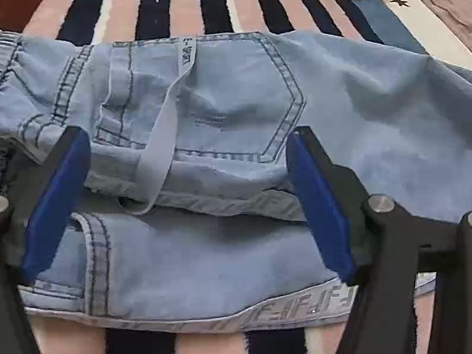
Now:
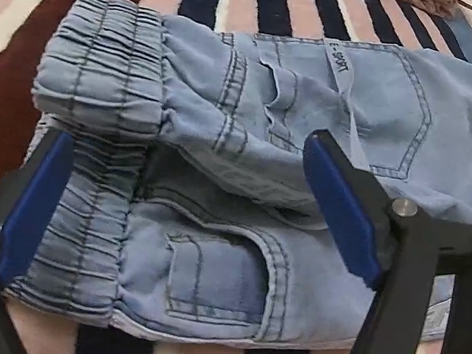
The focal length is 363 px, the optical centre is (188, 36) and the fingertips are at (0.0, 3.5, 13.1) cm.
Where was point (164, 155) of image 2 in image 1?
[19, 155]
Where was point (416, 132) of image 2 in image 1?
[285, 113]
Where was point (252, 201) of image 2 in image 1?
[90, 190]
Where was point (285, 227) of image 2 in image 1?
[120, 212]
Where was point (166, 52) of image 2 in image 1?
[13, 66]
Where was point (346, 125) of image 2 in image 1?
[189, 117]
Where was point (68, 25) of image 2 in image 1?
out of view
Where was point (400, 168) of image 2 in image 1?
[266, 152]
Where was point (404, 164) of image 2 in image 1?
[273, 147]
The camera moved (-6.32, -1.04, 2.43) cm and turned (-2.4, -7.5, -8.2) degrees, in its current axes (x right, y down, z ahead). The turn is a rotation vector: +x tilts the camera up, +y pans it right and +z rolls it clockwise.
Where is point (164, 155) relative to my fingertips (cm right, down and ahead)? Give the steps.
Match in image 1: (19, 155)
Lens distortion: too large to triangulate
Depth ≈ 16.4 cm
Right of the camera ≈ -1.1 cm
Down from the camera ≈ 5.6 cm
Offset = (right, down, depth) − fingertips = (-1.1, 5.6, 16.4) − (0.0, 3.5, 13.1) = (-1.1, 2.1, 3.3) cm
Would closing now pinch that exact spot? no
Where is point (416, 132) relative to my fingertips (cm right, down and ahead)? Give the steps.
Match in image 1: (285, 113)
Lens distortion: too large to triangulate
Depth ≈ 19.3 cm
Right of the camera ≈ 14.6 cm
Down from the camera ≈ 6.1 cm
Offset = (right, down, depth) − fingertips = (14.6, 6.1, 19.3) − (0.0, 3.5, 13.1) = (14.6, 2.6, 6.2) cm
Would closing now pinch that exact spot? no
